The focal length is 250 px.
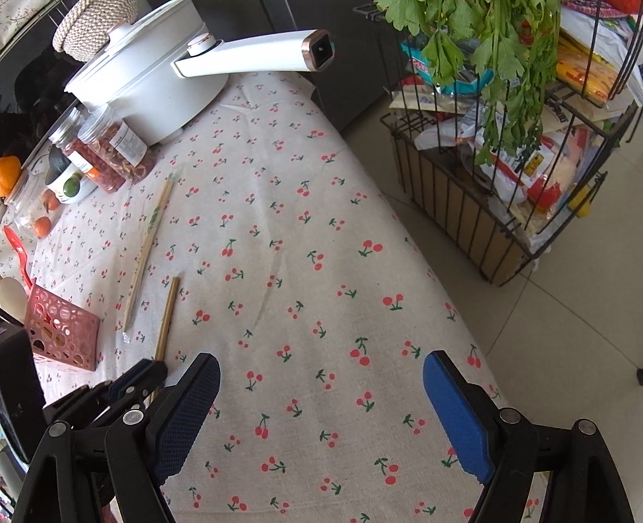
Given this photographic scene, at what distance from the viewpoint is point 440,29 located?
10.8 cm

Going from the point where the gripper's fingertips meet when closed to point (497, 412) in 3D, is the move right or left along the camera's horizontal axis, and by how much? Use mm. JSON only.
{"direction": "right", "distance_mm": 51}

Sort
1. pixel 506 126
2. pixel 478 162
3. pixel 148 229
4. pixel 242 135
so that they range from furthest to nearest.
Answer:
1. pixel 242 135
2. pixel 148 229
3. pixel 478 162
4. pixel 506 126

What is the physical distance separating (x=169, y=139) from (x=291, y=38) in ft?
0.87

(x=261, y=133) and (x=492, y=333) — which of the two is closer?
(x=261, y=133)

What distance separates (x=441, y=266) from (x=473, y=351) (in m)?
0.37

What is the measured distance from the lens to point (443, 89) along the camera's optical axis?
0.24 meters

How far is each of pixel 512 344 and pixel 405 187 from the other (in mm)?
355

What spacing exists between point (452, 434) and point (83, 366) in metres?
0.34

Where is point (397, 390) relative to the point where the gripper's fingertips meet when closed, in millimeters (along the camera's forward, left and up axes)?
(41, -45, -38)

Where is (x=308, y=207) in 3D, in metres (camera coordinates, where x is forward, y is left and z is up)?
(0.253, 0.013, 0.054)

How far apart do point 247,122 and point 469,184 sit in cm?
29.5

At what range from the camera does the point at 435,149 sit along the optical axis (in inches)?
14.40

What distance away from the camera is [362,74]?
60.6cm

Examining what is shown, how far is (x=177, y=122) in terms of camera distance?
35.0cm

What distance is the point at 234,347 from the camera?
8.54 inches

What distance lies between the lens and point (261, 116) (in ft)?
1.10

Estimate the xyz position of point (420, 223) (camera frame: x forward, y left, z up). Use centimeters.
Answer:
(56.3, -19.5, 9.2)

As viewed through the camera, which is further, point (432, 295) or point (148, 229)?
point (148, 229)

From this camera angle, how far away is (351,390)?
0.584 ft

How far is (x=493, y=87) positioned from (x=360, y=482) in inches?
9.98

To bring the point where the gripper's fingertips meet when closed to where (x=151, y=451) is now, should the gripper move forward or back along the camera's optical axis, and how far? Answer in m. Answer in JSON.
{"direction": "back", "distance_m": 0.072}

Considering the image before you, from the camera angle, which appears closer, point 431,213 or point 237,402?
point 237,402

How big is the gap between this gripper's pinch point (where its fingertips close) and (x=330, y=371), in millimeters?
66

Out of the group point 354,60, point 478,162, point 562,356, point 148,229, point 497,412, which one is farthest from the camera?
point 354,60

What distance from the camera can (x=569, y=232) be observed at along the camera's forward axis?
0.48 meters

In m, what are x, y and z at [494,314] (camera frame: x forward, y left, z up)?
(0.467, -0.310, -0.079)
